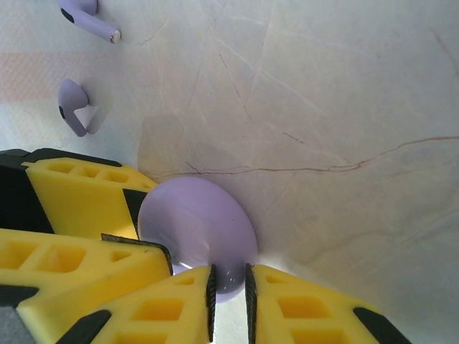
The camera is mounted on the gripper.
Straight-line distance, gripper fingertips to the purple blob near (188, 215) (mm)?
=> about 25 millimetres
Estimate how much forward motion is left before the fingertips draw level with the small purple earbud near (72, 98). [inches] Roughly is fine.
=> about 3 inches
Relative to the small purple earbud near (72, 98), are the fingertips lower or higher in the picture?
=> lower
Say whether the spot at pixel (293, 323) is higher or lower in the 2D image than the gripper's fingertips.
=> lower
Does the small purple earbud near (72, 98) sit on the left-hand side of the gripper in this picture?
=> yep
